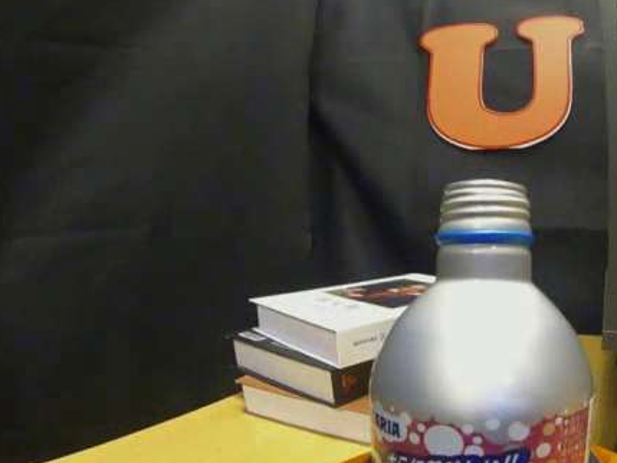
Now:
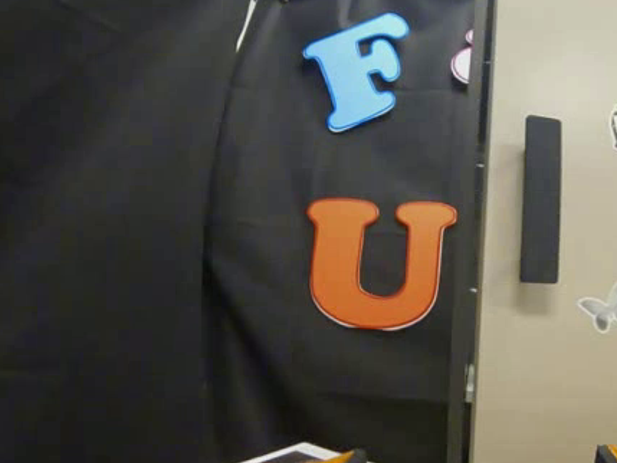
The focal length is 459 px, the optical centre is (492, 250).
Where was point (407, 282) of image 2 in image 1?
[536, 95]
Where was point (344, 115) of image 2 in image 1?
out of view
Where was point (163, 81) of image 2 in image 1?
out of view
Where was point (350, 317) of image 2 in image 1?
[474, 138]
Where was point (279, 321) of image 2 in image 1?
[395, 156]
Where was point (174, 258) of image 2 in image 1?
[276, 102]
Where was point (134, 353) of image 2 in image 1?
[226, 199]
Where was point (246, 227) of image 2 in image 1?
[355, 68]
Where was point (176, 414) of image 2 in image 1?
[273, 271]
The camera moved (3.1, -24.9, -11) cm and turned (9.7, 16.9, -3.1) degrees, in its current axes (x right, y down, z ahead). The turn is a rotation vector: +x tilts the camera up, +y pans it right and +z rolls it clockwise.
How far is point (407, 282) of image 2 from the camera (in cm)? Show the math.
Match in image 1: (536, 95)
Lens distortion: too large to triangulate
Depth by eye ≈ 90.5 cm
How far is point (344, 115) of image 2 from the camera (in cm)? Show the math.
Match in image 1: out of view, so can't triangulate
Depth by eye ≈ 100.6 cm
